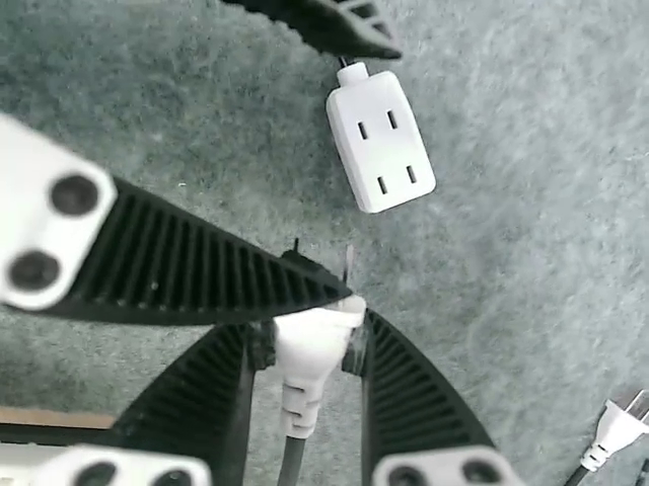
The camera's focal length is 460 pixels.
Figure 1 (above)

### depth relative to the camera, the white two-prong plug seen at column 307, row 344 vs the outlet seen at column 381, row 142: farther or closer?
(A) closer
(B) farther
(A) closer

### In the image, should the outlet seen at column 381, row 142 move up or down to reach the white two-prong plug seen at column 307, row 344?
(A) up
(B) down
(B) down

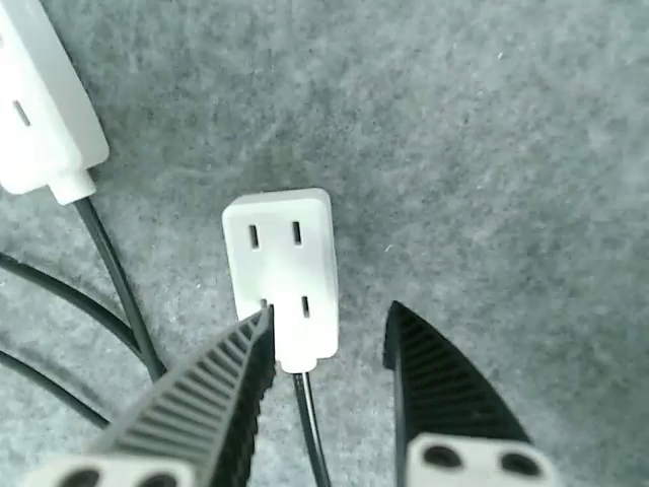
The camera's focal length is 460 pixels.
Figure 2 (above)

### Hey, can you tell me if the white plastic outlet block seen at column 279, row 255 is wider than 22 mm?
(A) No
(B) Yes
(B) Yes

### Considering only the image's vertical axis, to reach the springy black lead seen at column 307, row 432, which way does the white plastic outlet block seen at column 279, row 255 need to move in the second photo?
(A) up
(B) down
(B) down

